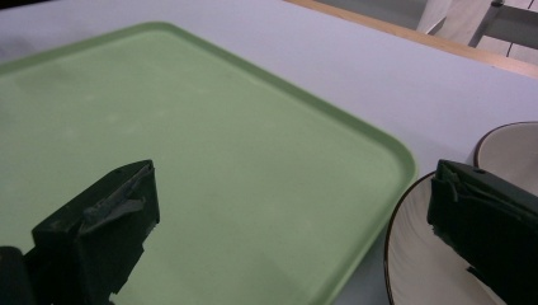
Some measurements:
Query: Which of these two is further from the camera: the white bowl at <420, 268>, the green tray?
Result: The green tray.
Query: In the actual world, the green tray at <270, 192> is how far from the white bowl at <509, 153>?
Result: 5.5 inches.
